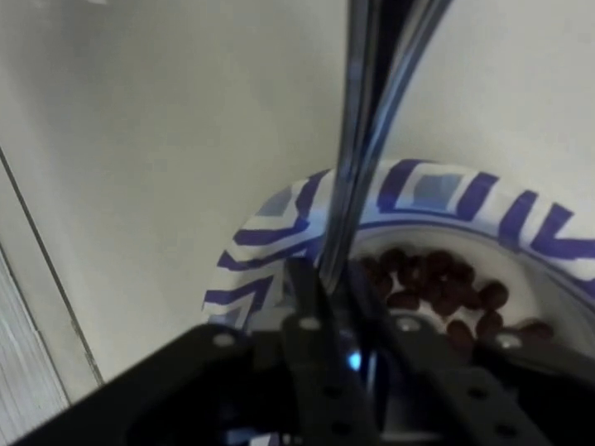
Find the depth of the spot at (271, 53). Answer in centimetres. 22.4
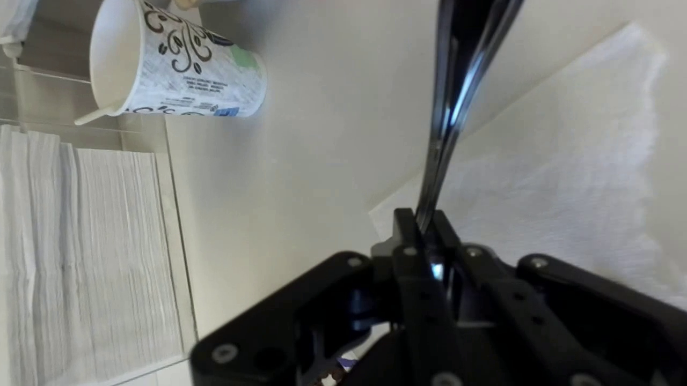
Find the depth of the cup near (201, 75). Answer in centimetres. 29.4
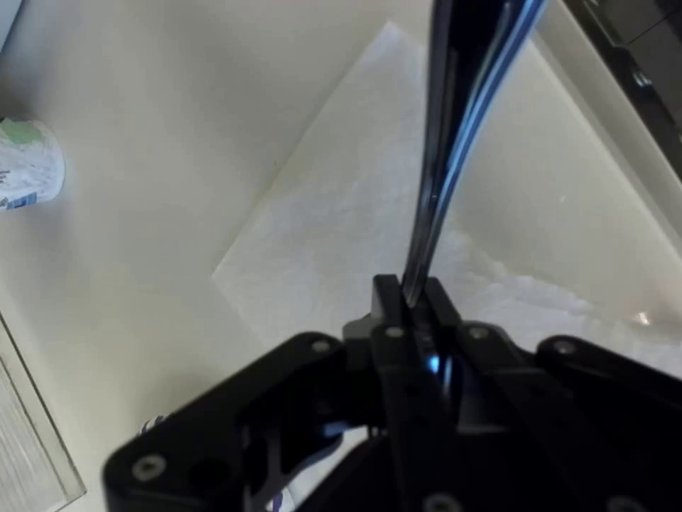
Find the depth of the spot at (307, 236). Answer in centimetres. 27.7
